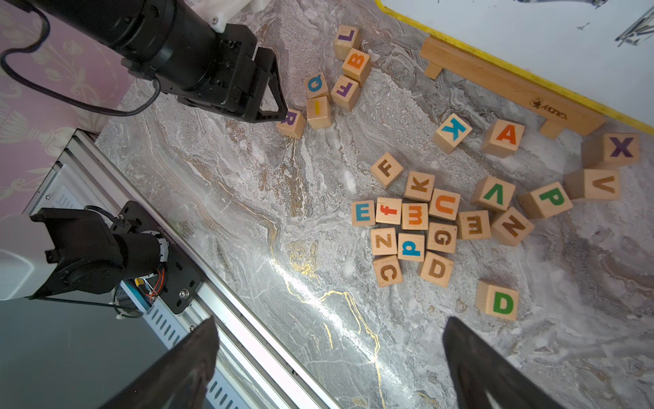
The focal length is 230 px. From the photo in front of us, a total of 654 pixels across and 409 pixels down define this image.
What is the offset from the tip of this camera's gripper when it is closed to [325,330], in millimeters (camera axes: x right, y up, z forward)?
(-2, -111, 213)

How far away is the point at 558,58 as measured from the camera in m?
0.223

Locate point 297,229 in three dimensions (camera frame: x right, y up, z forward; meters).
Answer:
(-0.043, -0.039, 0.334)

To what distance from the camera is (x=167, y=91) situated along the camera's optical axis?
0.218m

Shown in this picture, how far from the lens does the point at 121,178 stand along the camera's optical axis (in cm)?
42.0

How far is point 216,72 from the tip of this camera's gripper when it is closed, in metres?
0.214

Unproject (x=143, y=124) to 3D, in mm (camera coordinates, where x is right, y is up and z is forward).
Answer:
(-339, 132, 423)

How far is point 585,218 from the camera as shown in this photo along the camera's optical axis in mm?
261

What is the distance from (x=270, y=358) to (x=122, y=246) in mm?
249

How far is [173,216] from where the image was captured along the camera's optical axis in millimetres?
384

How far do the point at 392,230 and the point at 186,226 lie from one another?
32.5cm

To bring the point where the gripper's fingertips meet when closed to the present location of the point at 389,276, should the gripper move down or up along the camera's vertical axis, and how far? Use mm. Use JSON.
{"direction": "down", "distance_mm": 33}

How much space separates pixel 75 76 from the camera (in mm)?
400

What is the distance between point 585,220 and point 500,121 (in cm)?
14.2

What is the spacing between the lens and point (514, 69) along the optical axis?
9.76 inches

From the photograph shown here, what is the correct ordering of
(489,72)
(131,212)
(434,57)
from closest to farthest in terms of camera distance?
(489,72)
(434,57)
(131,212)

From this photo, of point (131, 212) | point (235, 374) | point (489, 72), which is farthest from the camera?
point (131, 212)

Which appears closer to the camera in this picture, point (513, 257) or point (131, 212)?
point (513, 257)

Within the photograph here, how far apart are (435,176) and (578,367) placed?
243 mm

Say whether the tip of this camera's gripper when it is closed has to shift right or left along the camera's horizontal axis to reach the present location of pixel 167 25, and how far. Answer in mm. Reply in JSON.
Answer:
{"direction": "left", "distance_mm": 120}

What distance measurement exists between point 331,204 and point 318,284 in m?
0.104

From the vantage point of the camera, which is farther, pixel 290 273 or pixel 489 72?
pixel 290 273

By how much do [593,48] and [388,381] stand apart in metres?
0.382

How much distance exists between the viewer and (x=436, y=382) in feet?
0.898

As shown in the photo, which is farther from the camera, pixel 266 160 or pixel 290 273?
pixel 266 160

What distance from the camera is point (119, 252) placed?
11.28 inches

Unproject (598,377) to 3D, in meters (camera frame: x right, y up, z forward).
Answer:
(0.288, -0.175, 0.242)
